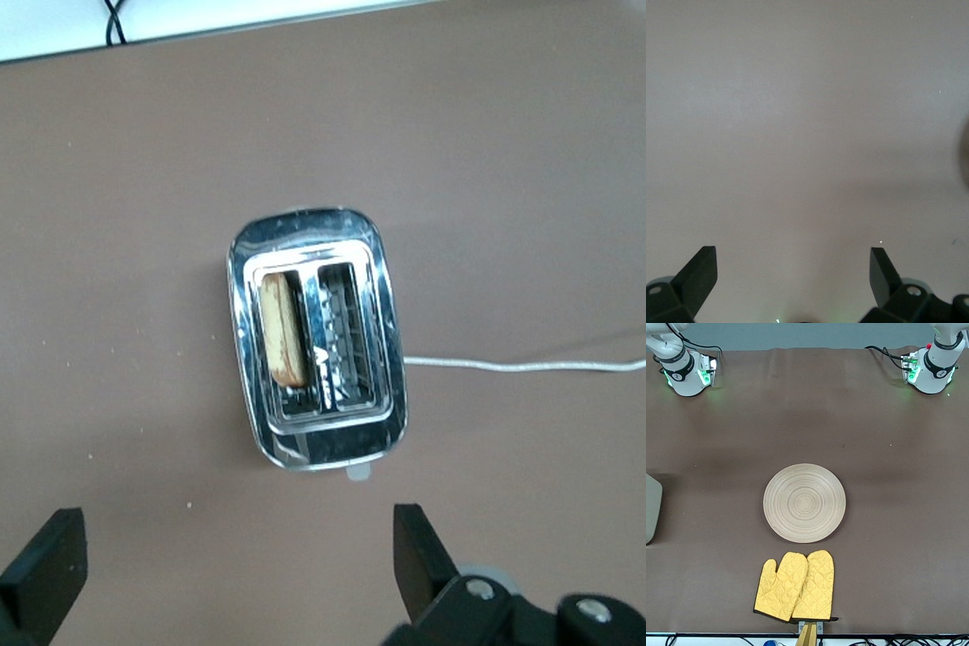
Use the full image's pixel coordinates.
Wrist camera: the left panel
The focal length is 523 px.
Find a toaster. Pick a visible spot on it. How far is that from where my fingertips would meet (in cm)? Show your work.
Where the fingertips would meet: pixel (241, 514), depth ≈ 16.4 cm
Toaster: pixel (315, 337), depth ≈ 49.0 cm
Forward = object depth − fingertip depth = 49.0 − 16.4 = 32.6 cm
Right of the fingertips ≈ 4.9 cm
Down from the fingertips ≈ -4.8 cm
Distance = √(forward² + right² + down²) = √(32.6² + 4.9² + (-4.8)²) = 33.3 cm
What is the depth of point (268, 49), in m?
0.673
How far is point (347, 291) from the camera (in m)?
0.518
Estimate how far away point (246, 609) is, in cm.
67.0
